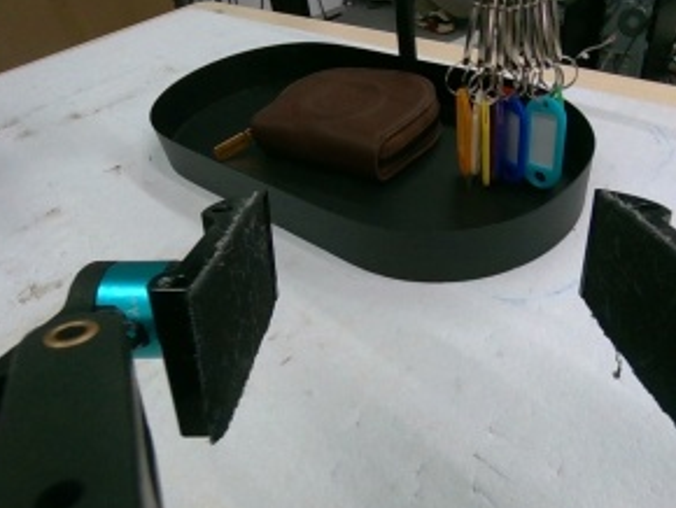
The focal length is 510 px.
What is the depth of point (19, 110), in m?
0.439
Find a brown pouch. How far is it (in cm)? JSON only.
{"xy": [350, 120], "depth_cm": 29.1}
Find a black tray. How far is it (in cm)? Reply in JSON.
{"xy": [486, 231], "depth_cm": 20.8}
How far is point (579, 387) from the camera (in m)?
0.181
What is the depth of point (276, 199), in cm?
25.3
